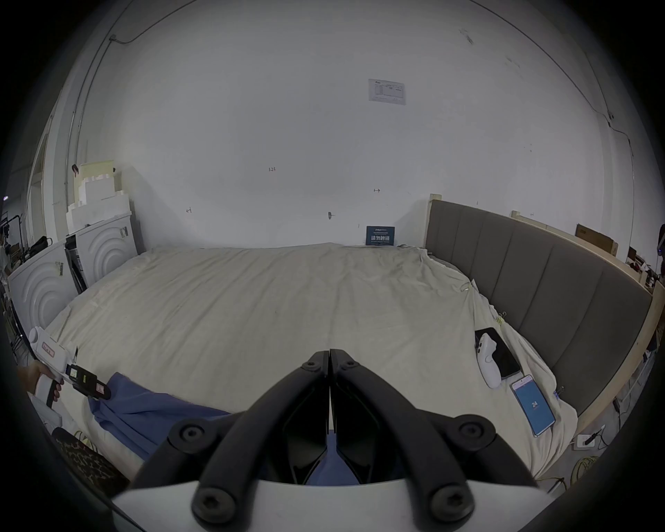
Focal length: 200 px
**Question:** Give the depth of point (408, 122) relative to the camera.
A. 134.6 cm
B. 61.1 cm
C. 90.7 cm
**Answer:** C

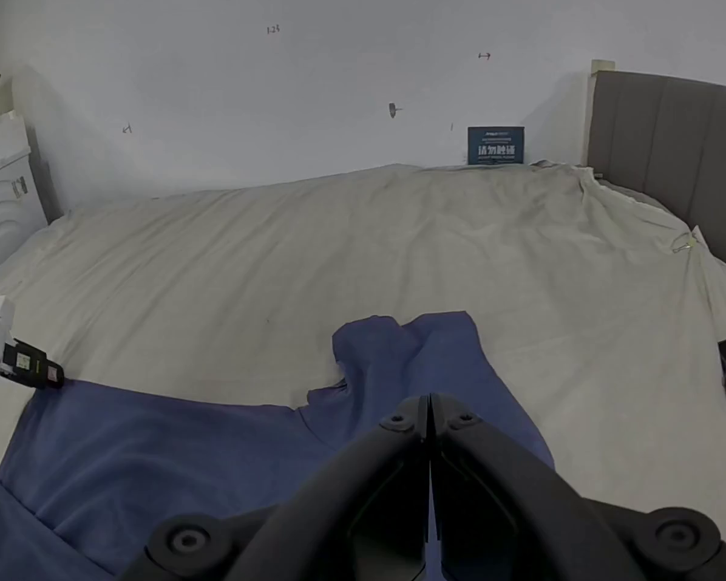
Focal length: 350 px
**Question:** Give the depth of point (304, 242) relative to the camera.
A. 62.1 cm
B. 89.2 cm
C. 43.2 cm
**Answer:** A

